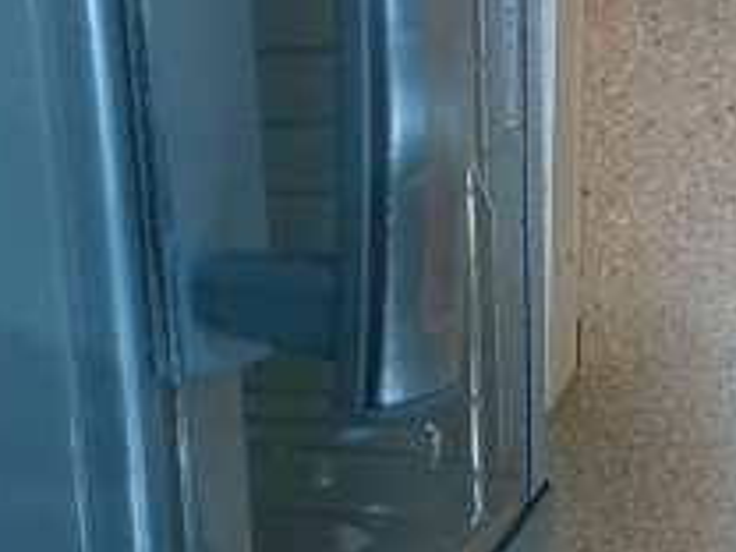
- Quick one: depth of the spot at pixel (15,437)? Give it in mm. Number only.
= 184
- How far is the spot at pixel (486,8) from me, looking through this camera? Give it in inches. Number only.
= 11.1
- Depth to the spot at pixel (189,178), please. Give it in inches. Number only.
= 6.9
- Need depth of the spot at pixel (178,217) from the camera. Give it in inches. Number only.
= 6.8
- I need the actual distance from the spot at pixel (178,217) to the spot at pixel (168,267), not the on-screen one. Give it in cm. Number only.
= 0.8
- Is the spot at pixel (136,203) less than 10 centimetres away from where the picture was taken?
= No
